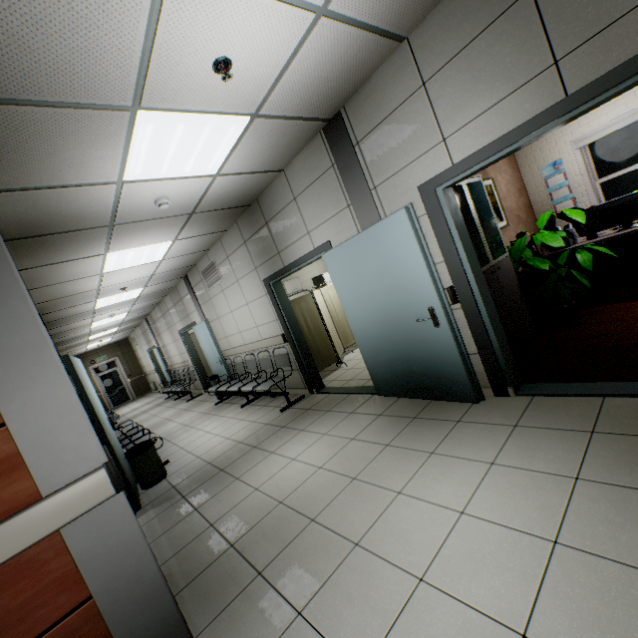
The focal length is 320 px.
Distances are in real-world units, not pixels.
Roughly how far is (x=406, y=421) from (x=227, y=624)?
2232 mm

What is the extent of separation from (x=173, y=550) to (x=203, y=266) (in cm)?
557

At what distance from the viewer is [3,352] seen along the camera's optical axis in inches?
63.3

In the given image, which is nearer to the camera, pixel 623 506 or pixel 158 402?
pixel 623 506

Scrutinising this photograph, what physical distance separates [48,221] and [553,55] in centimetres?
445

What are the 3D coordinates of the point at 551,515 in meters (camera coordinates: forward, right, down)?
(1.76, 1.28, 1.08)

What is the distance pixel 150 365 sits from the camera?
15.8 metres

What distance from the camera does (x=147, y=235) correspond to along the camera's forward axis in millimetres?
4547

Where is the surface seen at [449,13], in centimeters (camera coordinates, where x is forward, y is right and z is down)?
(240, 98, -230)

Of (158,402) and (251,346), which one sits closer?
(251,346)

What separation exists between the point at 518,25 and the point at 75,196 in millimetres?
3796

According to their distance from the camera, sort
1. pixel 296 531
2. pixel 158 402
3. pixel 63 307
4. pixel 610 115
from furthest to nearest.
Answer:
pixel 158 402, pixel 63 307, pixel 610 115, pixel 296 531

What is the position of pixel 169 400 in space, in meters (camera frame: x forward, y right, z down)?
(11.96, -5.59, 3.05)

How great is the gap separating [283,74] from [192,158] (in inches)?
46.5

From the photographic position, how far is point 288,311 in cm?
552

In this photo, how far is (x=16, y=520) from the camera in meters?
1.52

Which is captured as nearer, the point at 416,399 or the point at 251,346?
the point at 416,399

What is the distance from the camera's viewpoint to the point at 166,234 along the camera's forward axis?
15.8 ft

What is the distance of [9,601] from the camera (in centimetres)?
149

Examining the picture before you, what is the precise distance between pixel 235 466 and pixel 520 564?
3.24 metres

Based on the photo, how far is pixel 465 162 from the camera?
2.65m

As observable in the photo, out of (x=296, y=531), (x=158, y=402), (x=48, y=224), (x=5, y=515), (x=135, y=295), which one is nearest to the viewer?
(x=5, y=515)

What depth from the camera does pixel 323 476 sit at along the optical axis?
3.02m
